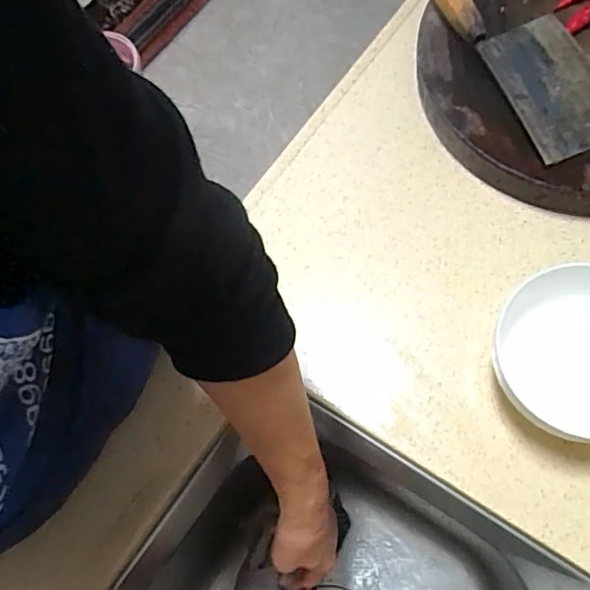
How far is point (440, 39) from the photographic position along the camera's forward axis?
1.925 ft

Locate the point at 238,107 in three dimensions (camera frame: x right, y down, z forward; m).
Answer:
(-0.168, -0.577, 1.703)

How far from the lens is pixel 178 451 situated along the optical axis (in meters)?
0.487

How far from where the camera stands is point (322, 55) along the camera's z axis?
1788 millimetres

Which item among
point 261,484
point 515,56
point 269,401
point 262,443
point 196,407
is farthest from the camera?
point 261,484

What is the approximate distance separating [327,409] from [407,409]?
0.248 feet

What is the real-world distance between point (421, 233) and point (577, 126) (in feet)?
0.609

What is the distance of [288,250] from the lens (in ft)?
1.796

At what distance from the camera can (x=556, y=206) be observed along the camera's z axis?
51.8 centimetres

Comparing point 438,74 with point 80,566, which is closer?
point 80,566

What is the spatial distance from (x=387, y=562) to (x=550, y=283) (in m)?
0.390

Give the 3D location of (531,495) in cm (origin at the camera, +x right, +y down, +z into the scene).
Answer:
(20.5, 17.4, 42.0)

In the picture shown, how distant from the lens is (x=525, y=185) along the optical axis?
51.6 centimetres

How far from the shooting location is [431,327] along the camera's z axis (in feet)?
1.626

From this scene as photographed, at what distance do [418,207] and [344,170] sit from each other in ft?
0.307

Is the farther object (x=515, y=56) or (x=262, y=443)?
(x=515, y=56)

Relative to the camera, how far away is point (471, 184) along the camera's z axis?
557 mm

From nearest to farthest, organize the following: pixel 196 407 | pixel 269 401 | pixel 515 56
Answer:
pixel 269 401, pixel 196 407, pixel 515 56

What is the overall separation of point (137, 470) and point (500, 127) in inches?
19.17

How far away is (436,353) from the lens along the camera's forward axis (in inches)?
19.13

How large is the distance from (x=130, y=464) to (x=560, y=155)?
509mm

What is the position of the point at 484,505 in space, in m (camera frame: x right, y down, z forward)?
(0.164, 0.183, 0.425)

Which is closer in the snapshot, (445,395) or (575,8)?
(445,395)
